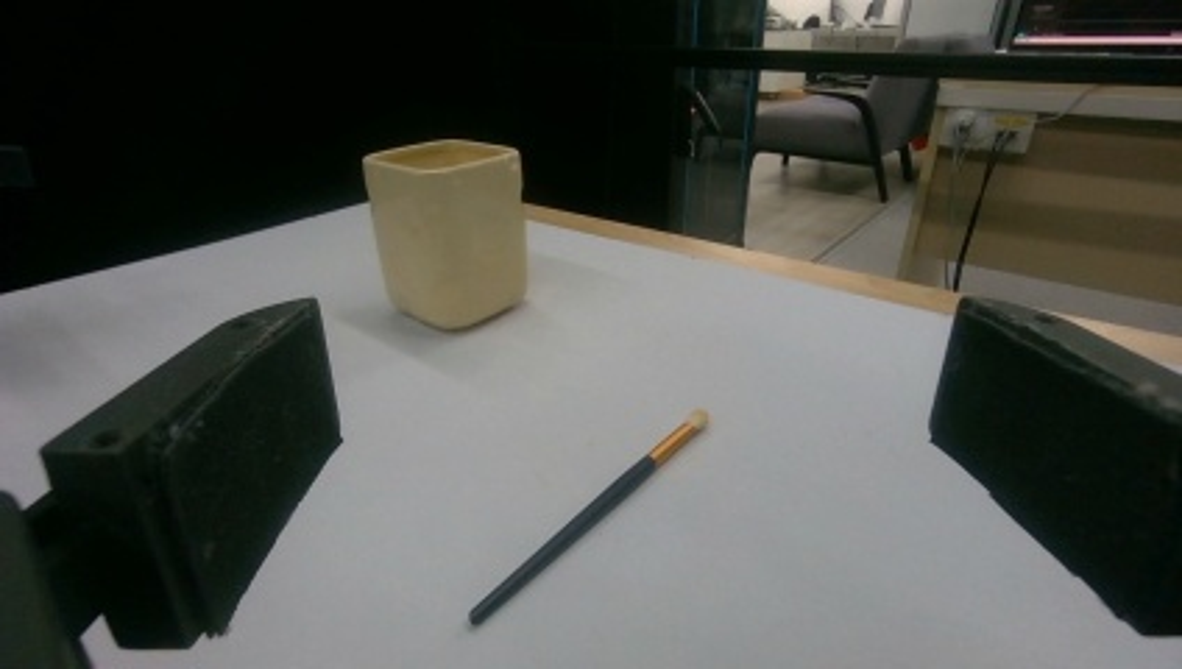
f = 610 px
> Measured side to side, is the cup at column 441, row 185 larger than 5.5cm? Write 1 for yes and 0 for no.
1
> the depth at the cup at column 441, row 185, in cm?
36.1cm
